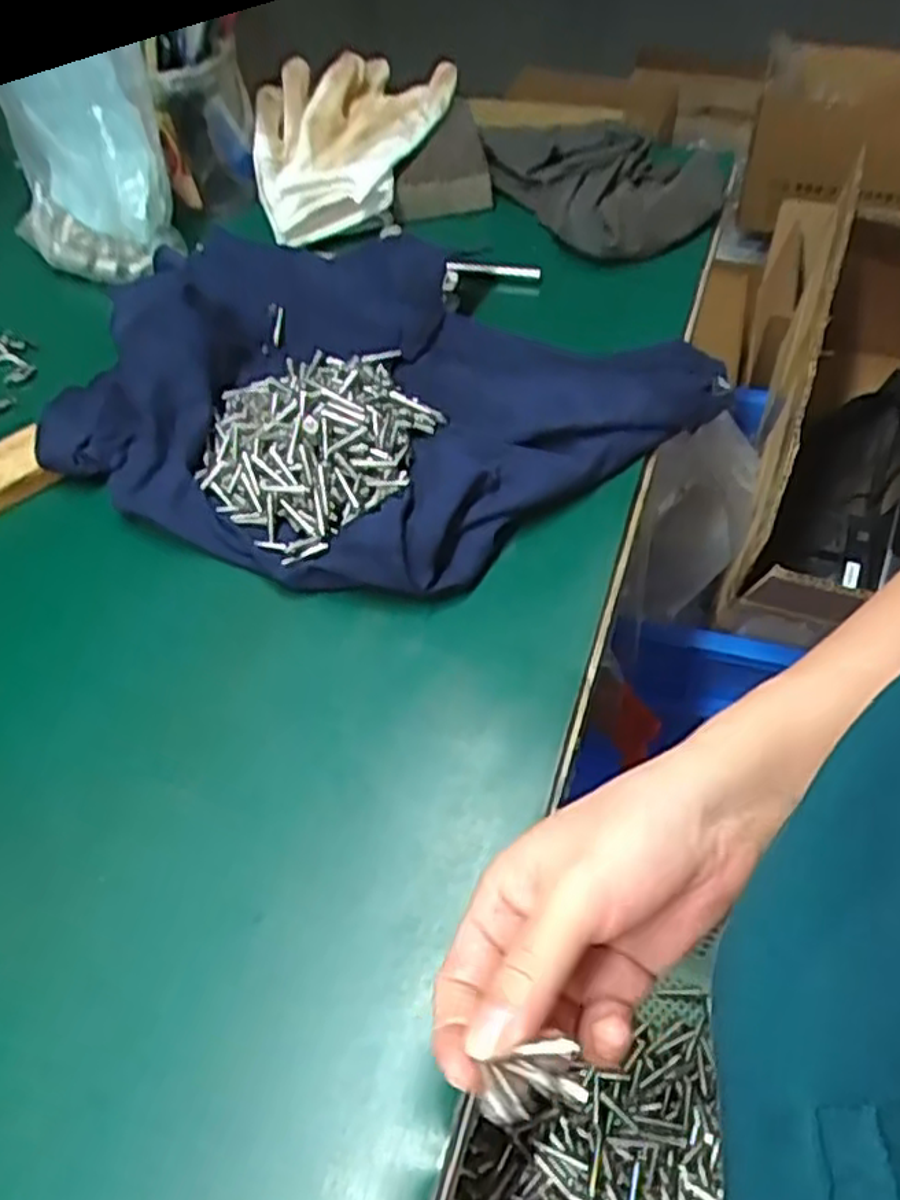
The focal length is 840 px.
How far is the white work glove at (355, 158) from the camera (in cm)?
58.6
